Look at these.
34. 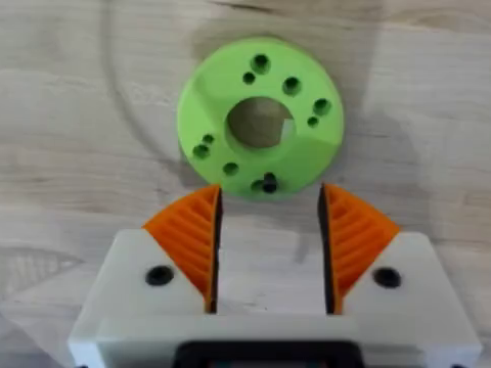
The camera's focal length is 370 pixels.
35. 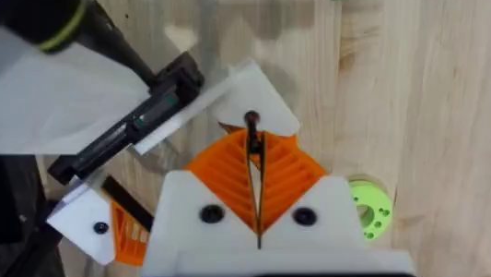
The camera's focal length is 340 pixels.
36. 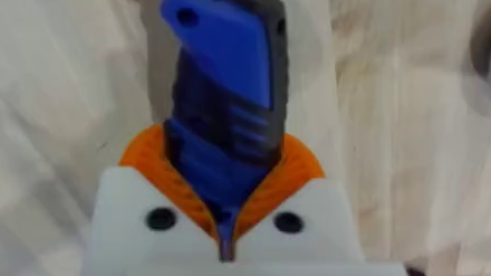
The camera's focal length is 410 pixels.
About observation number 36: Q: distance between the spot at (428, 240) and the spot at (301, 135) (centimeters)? 26.0 cm
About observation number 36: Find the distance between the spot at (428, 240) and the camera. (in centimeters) 50.4 cm
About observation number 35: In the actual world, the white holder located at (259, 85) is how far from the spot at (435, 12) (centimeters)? 29.8 cm
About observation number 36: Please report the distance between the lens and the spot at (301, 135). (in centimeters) 34.7 cm
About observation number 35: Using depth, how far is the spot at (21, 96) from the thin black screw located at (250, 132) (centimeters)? 10.8 cm
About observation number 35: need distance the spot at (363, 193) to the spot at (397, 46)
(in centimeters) 18.4 cm
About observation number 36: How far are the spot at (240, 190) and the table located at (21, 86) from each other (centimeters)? 17.6 cm
